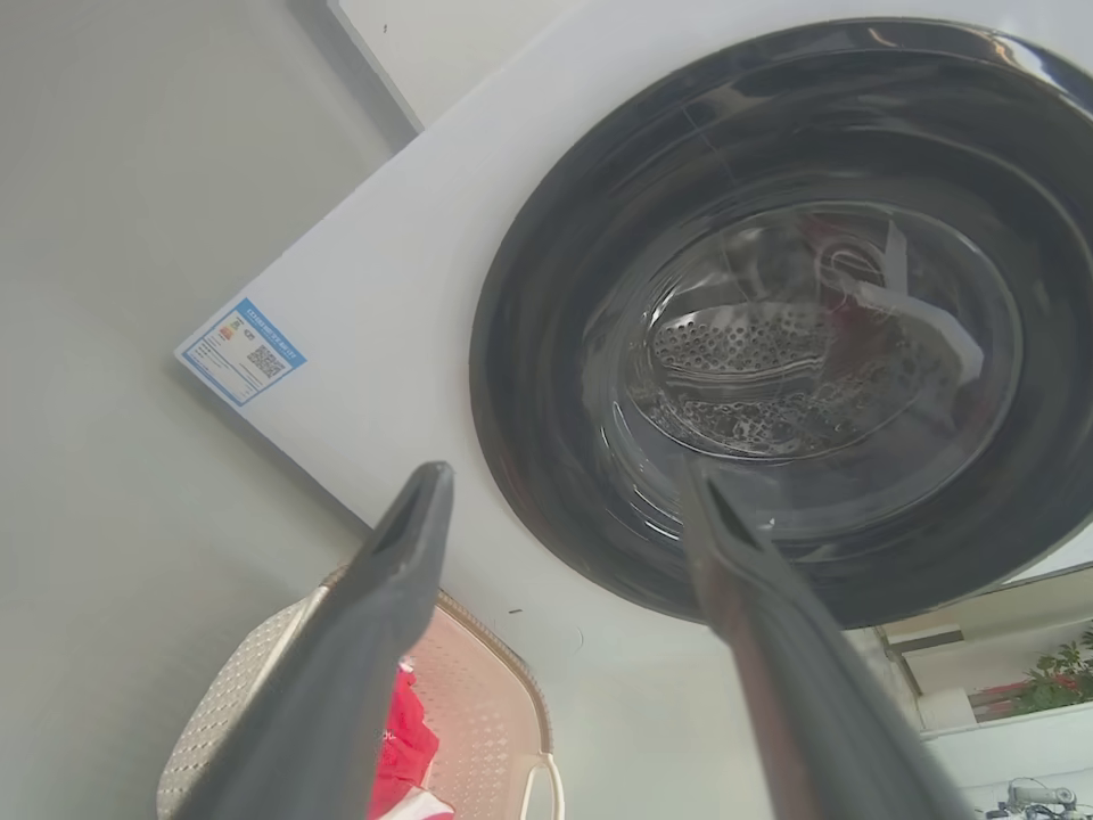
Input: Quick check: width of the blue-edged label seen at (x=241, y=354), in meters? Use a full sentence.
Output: The width of the blue-edged label seen at (x=241, y=354) is 0.067 m.
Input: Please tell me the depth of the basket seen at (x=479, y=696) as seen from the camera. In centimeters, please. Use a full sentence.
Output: The basket seen at (x=479, y=696) appears at a camera distance of 56.8 cm.
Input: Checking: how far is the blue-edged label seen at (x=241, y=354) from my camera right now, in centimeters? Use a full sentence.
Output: The distance between the lens and the blue-edged label seen at (x=241, y=354) is 48.9 cm.
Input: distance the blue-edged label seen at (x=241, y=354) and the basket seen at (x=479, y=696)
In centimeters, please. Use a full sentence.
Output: The blue-edged label seen at (x=241, y=354) and the basket seen at (x=479, y=696) sit about 39.8 cm from each other.
